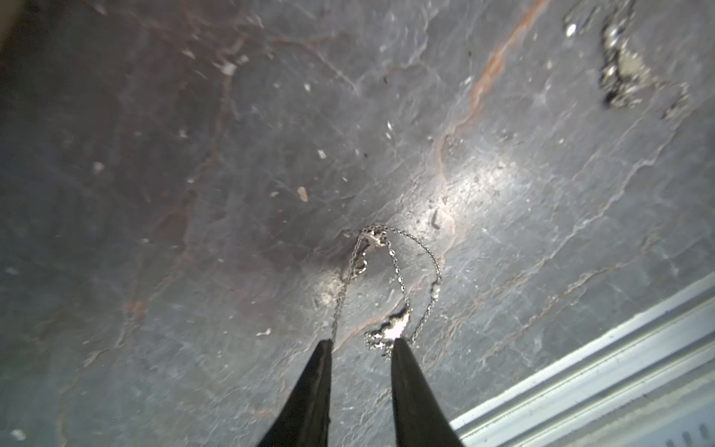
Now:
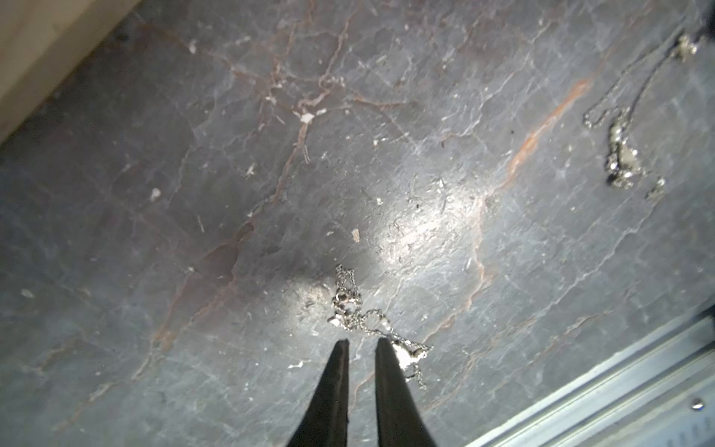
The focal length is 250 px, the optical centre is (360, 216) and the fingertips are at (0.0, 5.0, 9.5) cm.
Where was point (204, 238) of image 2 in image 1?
[152, 208]
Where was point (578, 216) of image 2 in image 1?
[570, 150]
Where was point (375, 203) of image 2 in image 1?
[318, 157]
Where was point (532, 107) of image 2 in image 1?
[492, 18]
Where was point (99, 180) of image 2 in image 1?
[46, 159]
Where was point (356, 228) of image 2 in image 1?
[301, 186]
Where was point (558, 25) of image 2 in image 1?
out of view
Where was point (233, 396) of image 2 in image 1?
[209, 363]
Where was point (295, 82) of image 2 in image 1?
[210, 30]
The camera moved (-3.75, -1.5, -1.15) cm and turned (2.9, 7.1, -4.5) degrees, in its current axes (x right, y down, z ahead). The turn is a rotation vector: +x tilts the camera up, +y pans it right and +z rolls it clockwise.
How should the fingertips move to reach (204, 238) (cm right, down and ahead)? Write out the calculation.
Same point in image 1: (152, 208)
Lens distortion: small
Corrected for the turn = (152, 208) rotated by (-2.9, -7.1, 4.5) degrees = (95, 201)
Disparity in x = 95 - 204 = -109 px
Pixels from centre = 95 - 360 = -265 px
Depth = (focal length × move right - pixels from centre × move ahead) / disparity = (250 × (-3.75) - (-265) × (-1.15)) / (-109) = (-937.5 - 304.75) / (-109) = -1242.25 / (-109) = 11.4 cm
Right of the camera = (x - centre x) × depth / focal length = (204 - 360) × 11.4 / 250 = -7.1 cm
Down from the camera = (y - centre y) × depth / focal length = (238 - 216) × 11.4 / 250 = 1.0 cm
From the fingertips = (right, down, depth) - fingertips = (-7.1, 1.0, 11.4) - (0.0, 5.0, 9.5) = (-7.1, -4.0, 1.9) cm
Between the fingers? no
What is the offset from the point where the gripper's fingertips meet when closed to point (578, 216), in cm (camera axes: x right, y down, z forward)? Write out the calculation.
Same point in image 1: (570, 150)
Lens distortion: small
Corrected for the turn = (570, 150) rotated by (-2.9, -7.1, 4.5) degrees = (524, 182)
Disparity in x = 524 - 578 = -54 px
Pixels from centre = 524 - 360 = 164 px
Depth = (focal length × move right - pixels from centre × move ahead) / disparity = (250 × (-3.75) - 164 × (-1.15)) / (-54) = (-937.5 - (-188.6)) / (-54) = -748.9 / (-54) = 13.9 cm
Right of the camera = (x - centre x) × depth / focal length = (578 - 360) × 13.9 / 250 = 12.1 cm
Down from the camera = (y - centre y) × depth / focal length = (216 - 216) × 13.9 / 250 = 0.0 cm
From the fingertips = (right, down, depth) - fingertips = (12.1, 0.0, 13.9) - (0.0, 5.0, 9.5) = (12.1, -5.0, 4.4) cm
Between the fingers? no
